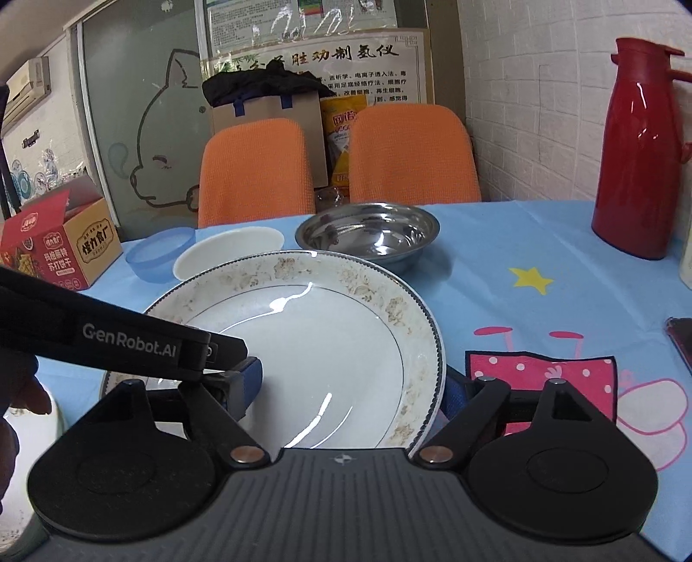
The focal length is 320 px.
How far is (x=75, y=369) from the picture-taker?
0.743 ft

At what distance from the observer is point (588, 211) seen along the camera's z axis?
1.344ft

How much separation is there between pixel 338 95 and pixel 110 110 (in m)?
1.176

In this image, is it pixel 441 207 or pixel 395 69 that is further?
pixel 395 69

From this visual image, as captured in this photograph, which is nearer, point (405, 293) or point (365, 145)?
point (405, 293)

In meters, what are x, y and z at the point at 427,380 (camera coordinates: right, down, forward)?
(0.032, 0.038, 0.119)

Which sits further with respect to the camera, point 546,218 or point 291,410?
point 546,218

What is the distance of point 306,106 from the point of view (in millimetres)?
1007

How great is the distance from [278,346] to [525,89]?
2.878 ft

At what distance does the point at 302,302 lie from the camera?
0.187 meters

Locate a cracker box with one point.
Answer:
[61,242]

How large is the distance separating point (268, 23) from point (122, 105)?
829mm

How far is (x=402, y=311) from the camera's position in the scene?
0.509 ft

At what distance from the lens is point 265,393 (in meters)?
0.148

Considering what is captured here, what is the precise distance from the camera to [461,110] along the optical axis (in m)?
1.132

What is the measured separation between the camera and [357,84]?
109.9 centimetres

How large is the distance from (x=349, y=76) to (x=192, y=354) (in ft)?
4.247

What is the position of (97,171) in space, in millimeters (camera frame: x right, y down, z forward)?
(-1358, -613, 1309)
